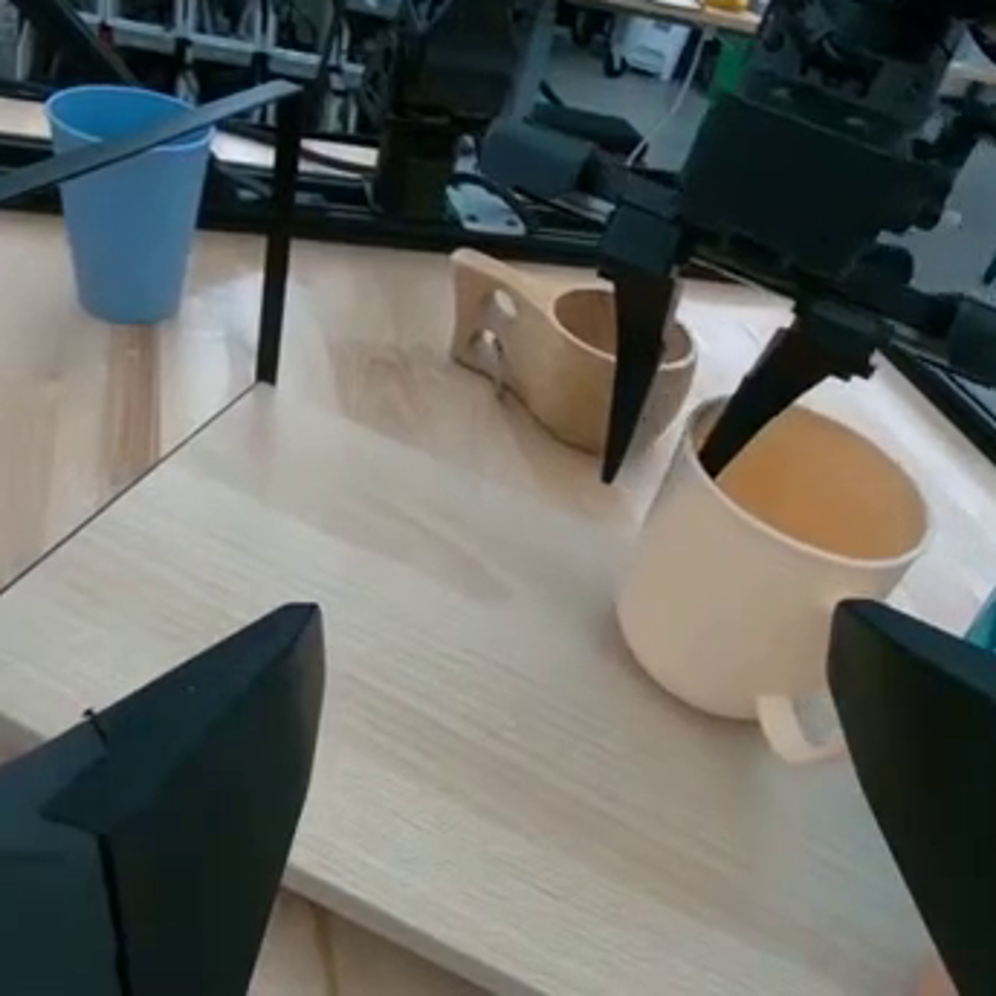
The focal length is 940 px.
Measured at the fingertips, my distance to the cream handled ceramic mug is 18.5 cm.
